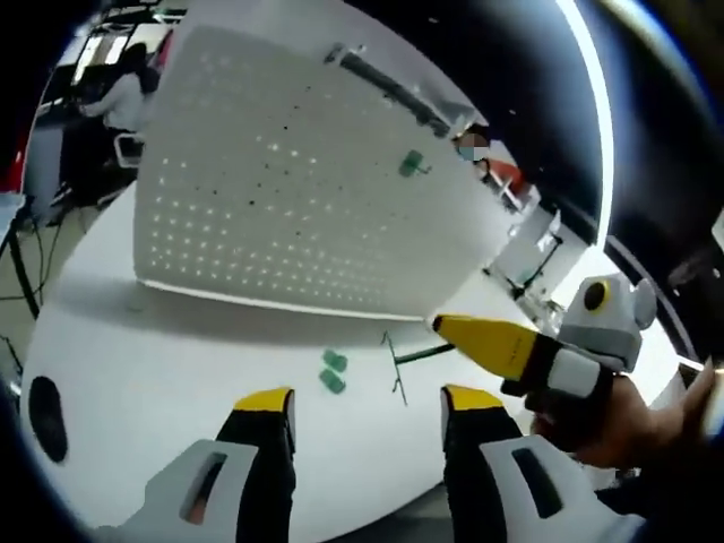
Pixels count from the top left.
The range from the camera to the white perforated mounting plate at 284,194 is 28.4 centimetres.
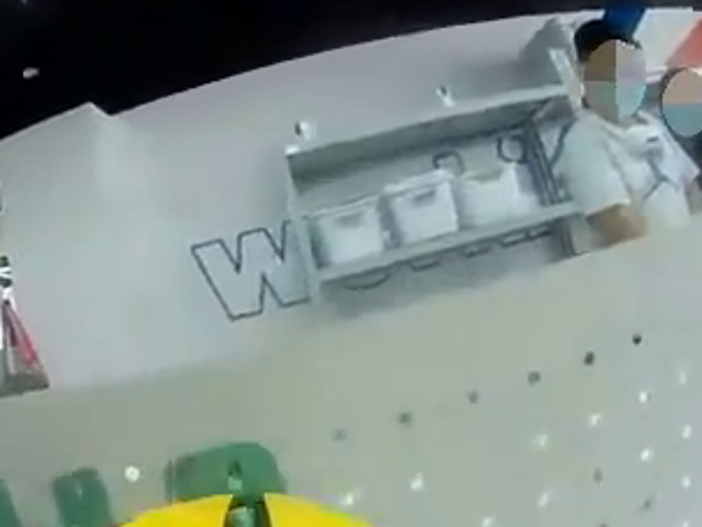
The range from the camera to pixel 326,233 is 205.5 centimetres.
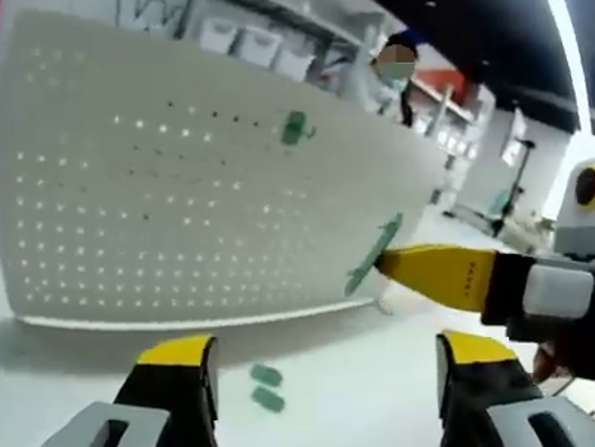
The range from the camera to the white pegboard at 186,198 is 34.8 centimetres.
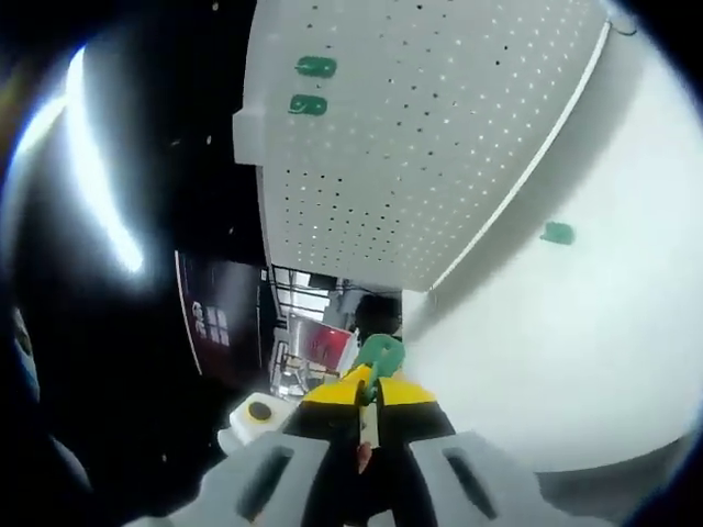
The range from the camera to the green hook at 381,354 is 13.1 centimetres.
